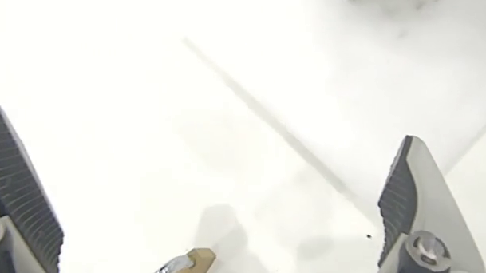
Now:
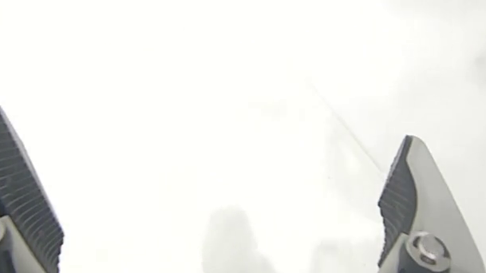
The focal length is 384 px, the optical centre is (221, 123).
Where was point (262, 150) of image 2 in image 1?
[204, 106]
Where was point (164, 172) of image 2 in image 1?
[117, 138]
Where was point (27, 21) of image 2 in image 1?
out of view
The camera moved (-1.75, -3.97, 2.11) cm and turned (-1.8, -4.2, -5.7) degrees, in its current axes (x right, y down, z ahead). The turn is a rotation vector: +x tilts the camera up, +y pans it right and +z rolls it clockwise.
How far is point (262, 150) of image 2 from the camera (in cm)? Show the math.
Match in image 1: (204, 106)
Lens distortion: small
With the camera's turn undone = (204, 106) rotated by (1.8, 4.2, 5.7) degrees = (234, 94)
Disparity in y = 94 - 150 = -56 px
Pixels from centre = 94 - 123 = -29 px
Depth = (focal length * move down - pixels from centre * move ahead) / disparity = (384 * (-3.97) - (-29) * 2.11) / (-56) = (-1524.48 - (-61.19)) / (-56) = -1463.29 / (-56) = 26.1 cm
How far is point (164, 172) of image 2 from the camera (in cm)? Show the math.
Match in image 1: (117, 138)
Lens distortion: small
With the camera's turn undone = (117, 138) rotated by (1.8, 4.2, 5.7) degrees = (146, 117)
Disparity in y = 117 - 172 = -55 px
Pixels from centre = 117 - 123 = -6 px
Depth = (focal length * move down - pixels from centre * move ahead) / disparity = (384 * (-3.97) - (-6) * 2.11) / (-55) = (-1524.48 - (-12.66)) / (-55) = -1511.82 / (-55) = 27.5 cm
